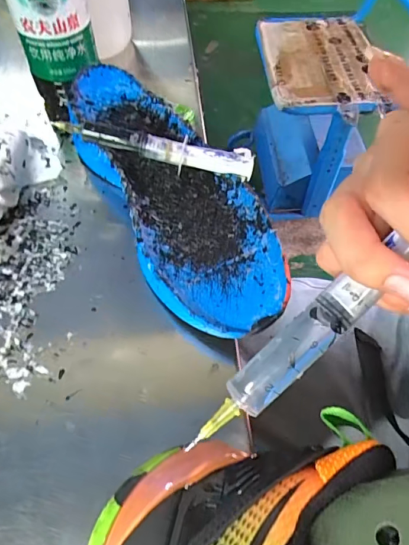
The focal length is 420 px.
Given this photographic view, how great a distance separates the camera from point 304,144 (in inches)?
42.21

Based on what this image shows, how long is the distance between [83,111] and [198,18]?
1470mm

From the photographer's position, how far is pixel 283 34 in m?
0.99

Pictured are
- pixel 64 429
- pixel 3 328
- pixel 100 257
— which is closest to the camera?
pixel 64 429

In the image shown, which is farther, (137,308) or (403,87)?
(137,308)

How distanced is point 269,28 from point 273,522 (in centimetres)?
110.3

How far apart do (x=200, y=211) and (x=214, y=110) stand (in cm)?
117.0

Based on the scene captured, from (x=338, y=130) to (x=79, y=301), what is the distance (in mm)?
803

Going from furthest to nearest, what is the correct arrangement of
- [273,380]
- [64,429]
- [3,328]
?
[3,328] → [64,429] → [273,380]

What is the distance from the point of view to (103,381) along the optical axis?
0.27m

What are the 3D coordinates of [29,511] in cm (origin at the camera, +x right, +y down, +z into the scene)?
(-9.4, 12.9, 23.3)

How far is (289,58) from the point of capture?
3.036 feet

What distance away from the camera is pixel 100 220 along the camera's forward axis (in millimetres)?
336

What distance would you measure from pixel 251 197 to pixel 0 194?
0.624ft

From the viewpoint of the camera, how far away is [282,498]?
156 millimetres

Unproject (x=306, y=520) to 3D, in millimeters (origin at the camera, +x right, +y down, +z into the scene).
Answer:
(36, 87, 149)

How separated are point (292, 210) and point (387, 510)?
3.452ft

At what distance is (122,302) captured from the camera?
11.72 inches

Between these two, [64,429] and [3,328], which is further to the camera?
[3,328]

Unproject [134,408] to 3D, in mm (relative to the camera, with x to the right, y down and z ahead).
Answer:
(-44, 84, 263)

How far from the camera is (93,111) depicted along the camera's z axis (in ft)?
1.17

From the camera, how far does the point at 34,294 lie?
300 millimetres
